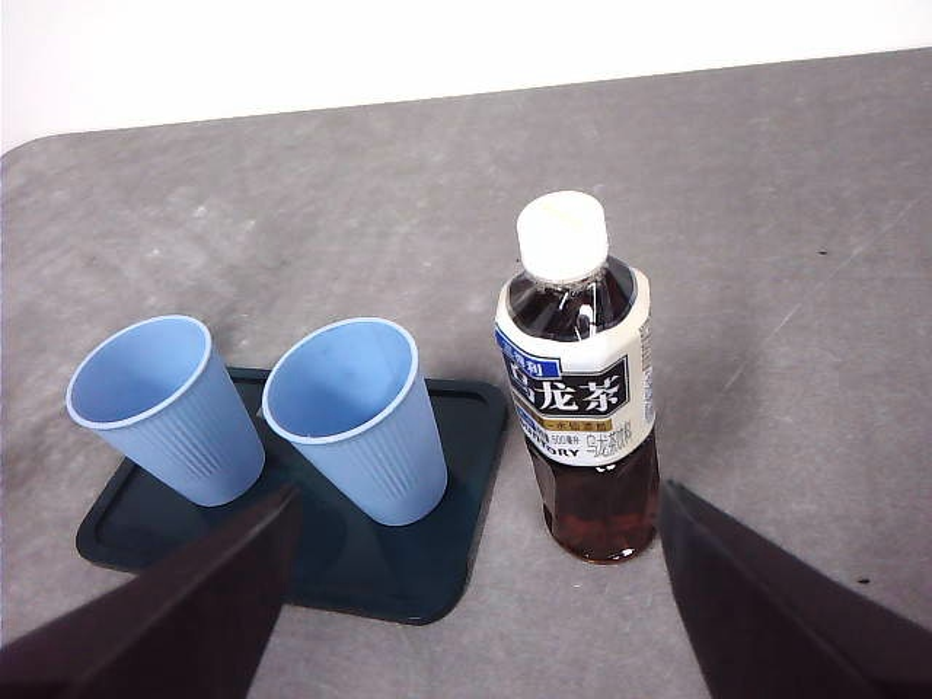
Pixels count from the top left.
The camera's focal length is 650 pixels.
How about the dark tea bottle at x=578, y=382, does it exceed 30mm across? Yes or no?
yes
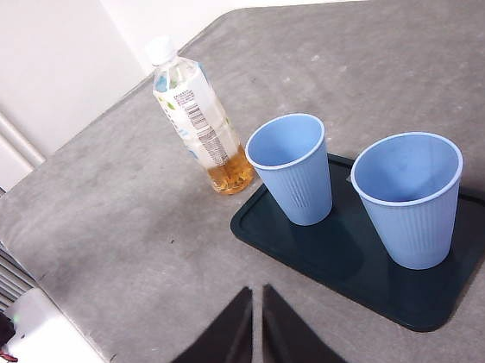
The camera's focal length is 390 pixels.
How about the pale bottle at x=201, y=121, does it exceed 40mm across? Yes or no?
yes
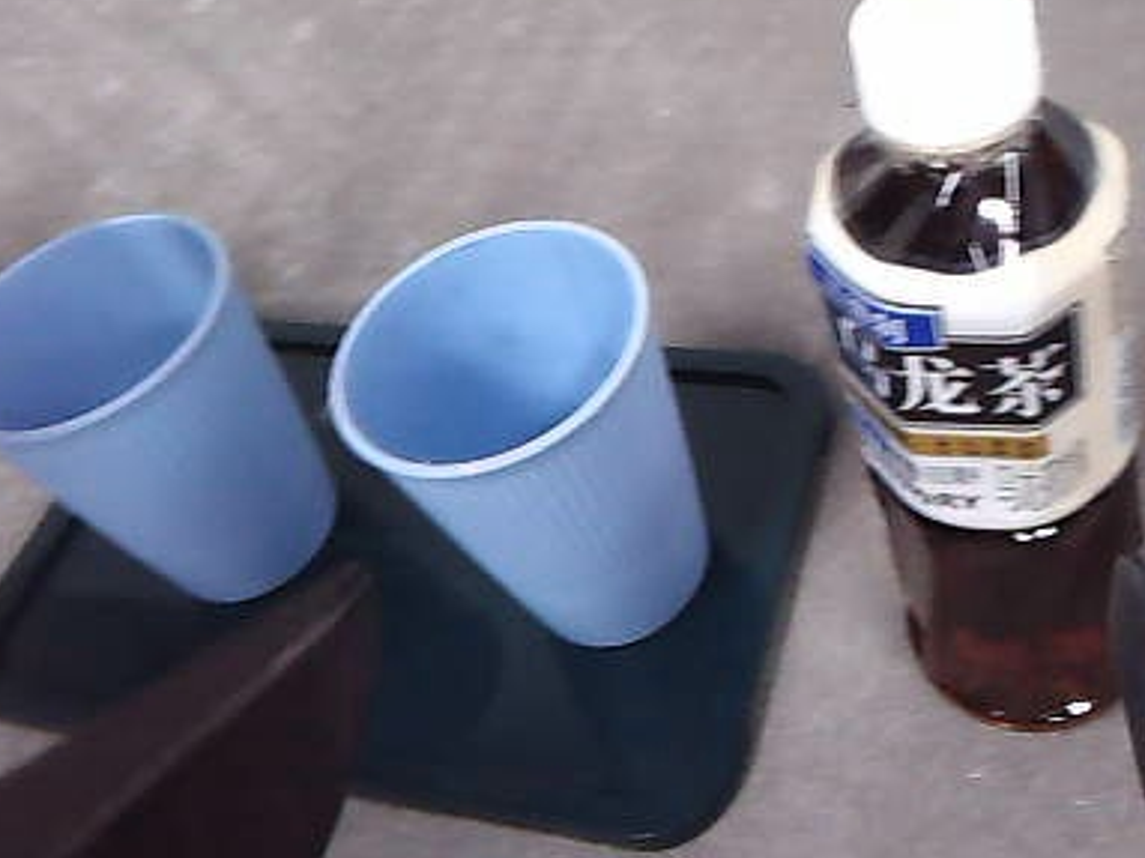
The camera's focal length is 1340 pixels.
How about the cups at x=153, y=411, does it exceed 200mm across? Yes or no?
no
